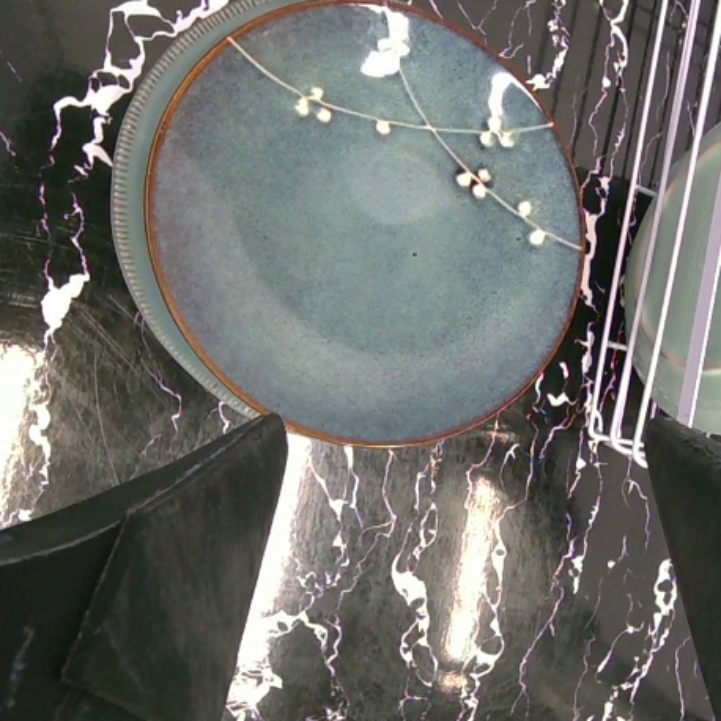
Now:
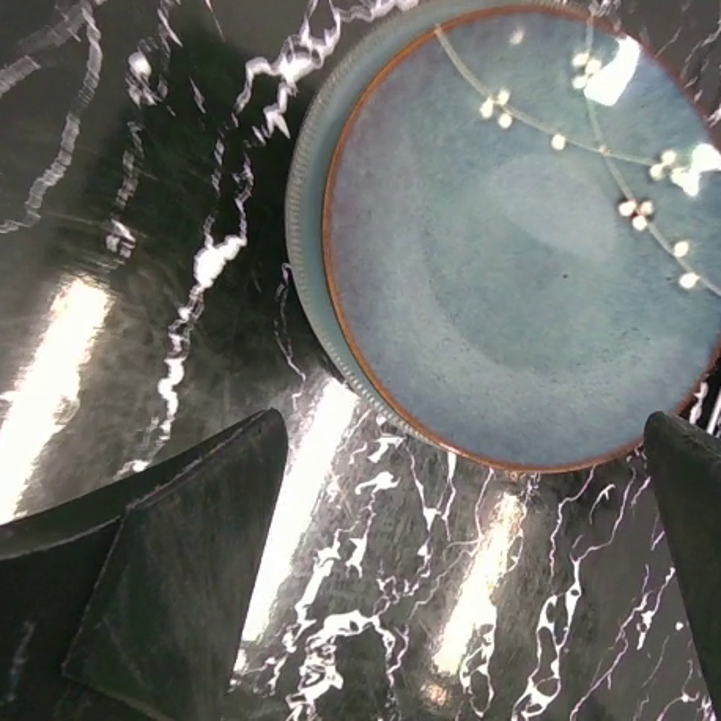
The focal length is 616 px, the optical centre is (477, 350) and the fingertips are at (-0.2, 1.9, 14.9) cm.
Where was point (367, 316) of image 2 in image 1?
[215, 327]
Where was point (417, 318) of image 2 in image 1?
[271, 321]
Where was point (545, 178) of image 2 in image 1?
[376, 164]
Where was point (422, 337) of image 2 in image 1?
[279, 338]
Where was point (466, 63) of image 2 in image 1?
[269, 66]
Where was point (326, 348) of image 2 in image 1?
[184, 366]
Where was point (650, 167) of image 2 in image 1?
[480, 135]
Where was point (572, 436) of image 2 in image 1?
[446, 405]
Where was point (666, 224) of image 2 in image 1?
[506, 187]
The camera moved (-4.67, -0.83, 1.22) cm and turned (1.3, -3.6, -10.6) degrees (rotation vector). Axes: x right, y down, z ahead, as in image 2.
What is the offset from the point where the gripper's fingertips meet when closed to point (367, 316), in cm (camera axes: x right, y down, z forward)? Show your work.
Same point in image 1: (215, 327)
Lens distortion: small
Corrected for the turn = (215, 327) rotated by (-1.3, 3.6, 10.6) degrees = (267, 298)
Parallax in x = 267 - 367 = -100 px
Pixels from centre = 267 - 477 = -210 px
Depth = (focal length · move right - pixels from centre · move ahead) / parallax = (616 · (-4.67) - (-210) · 1.22) / (-100) = (-2876.72 - (-256.2)) / (-100) = -2620.52 / (-100) = 26.2 cm
Right of the camera = (x - centre x) · depth / focal length = (367 - 477) · 26.2 / 616 = -4.7 cm
Down from the camera = (y - centre y) · depth / focal length = (316 - 350) · 26.2 / 616 = -1.4 cm
Offset = (right, down, depth) - fingertips = (-4.7, -1.4, 26.2) - (-0.2, 1.9, 14.9) = (-4.5, -3.3, 11.3) cm
Between the fingers? no
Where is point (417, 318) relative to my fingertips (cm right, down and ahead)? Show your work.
Same point in image 1: (271, 321)
Lens distortion: small
Corrected for the turn = (271, 321) rotated by (-1.3, 3.6, 10.6) degrees = (321, 302)
Parallax in x = 321 - 417 = -96 px
Pixels from centre = 321 - 477 = -156 px
Depth = (focal length · move right - pixels from centre · move ahead) / parallax = (616 · (-4.67) - (-156) · 1.22) / (-96) = (-2876.72 - (-190.32)) / (-96) = -2686.4 / (-96) = 28.0 cm
Right of the camera = (x - centre x) · depth / focal length = (417 - 477) · 28.0 / 616 = -2.7 cm
Down from the camera = (y - centre y) · depth / focal length = (318 - 350) · 28.0 / 616 = -1.5 cm
Offset = (right, down, depth) - fingertips = (-2.7, -1.5, 28.0) - (-0.2, 1.9, 14.9) = (-2.5, -3.4, 13.1) cm
Between the fingers? no
